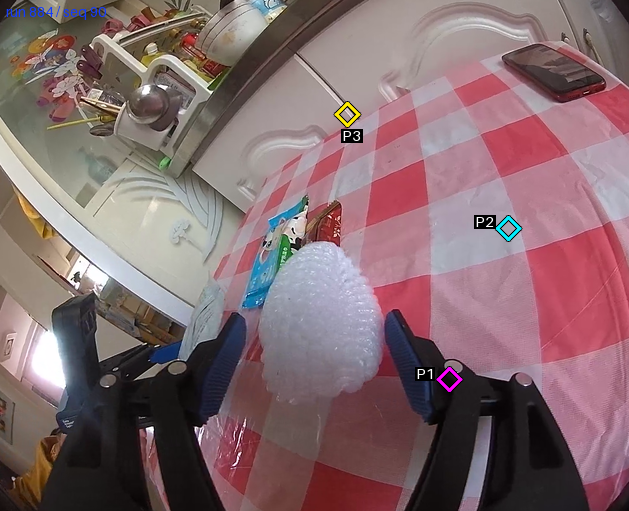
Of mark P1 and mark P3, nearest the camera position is mark P1.
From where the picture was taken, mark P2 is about 11cm away.
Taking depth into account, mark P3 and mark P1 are 40cm apart.
